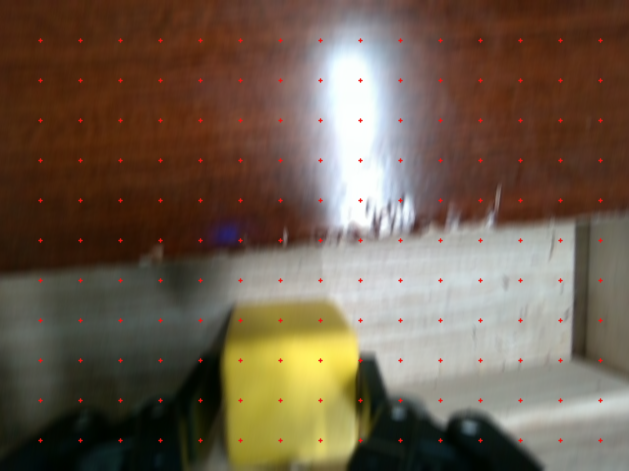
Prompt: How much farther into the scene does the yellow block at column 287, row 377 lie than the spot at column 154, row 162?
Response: Approximately 48 mm.

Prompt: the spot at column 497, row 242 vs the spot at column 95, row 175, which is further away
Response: The spot at column 497, row 242.

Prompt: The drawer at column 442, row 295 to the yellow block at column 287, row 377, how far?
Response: Approximately 98 mm.

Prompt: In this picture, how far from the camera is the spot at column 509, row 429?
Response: Approximately 167 mm.

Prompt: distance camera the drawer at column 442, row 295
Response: Approximately 197 mm.

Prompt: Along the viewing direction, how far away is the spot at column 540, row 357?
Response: Approximately 211 mm.

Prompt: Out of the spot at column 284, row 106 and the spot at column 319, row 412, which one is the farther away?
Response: The spot at column 319, row 412.

